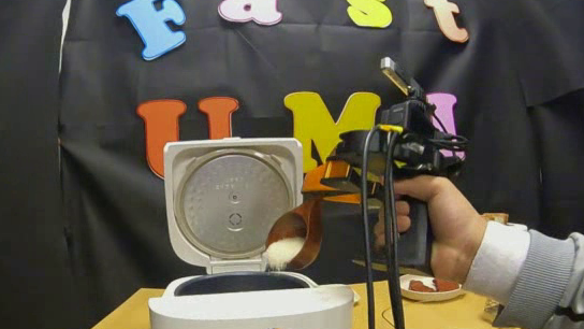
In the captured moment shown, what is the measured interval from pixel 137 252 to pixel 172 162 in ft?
1.772

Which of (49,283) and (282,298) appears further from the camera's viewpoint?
(49,283)

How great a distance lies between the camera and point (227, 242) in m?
0.575

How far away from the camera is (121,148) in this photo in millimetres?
932

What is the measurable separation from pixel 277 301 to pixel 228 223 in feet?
0.906

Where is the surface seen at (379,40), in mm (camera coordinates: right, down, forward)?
(334, -490, 1126)

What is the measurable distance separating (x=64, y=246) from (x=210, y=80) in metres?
0.743

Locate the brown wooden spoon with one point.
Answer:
(298, 233)

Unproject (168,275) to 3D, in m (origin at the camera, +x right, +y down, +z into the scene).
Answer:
(-0.355, 0.377, 0.919)

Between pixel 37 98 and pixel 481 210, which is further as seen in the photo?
pixel 481 210

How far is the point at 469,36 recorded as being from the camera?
116.2cm

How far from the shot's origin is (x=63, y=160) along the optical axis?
0.874m

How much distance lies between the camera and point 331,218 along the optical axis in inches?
41.33

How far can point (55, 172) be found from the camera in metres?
0.830

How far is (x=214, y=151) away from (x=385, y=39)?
0.891 metres

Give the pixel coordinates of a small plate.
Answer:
[433,287]

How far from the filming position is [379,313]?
632 millimetres

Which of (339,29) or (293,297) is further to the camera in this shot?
(339,29)

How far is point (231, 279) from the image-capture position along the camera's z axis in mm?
532
